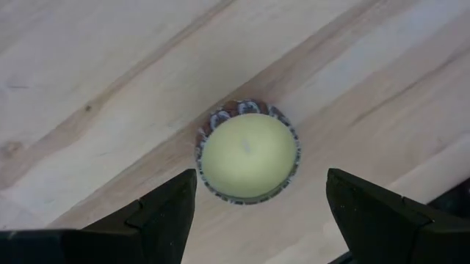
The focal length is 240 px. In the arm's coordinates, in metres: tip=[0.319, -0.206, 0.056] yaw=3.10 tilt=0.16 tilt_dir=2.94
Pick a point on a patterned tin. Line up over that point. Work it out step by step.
Patterned tin: pixel (248, 155)
Where the gripper would land: (246, 148)
Offset right in the image: about 0.002 m
Offset up in the image: about -0.006 m
Image right, in the arm's axes = (cos(yaw), sin(yaw)) = (cos(3.10), sin(3.10)) = (-0.999, 0.042)
Image up, in the arm's axes = (-sin(yaw), cos(yaw)) = (-0.042, -0.999)
Move = offset right * image right + offset up * image up = 0.002 * (-0.999, 0.042) + (-0.006) * (-0.042, -0.999) = (-0.002, 0.006) m
Goal = tip + move = (0.319, -0.206) + (-0.002, 0.006) = (0.317, -0.200) m
Length of the move = sqrt((-0.002)^2 + 0.006^2) = 0.006 m
Lined up already (within 0.02 m)? 0.006 < 0.02, so yes
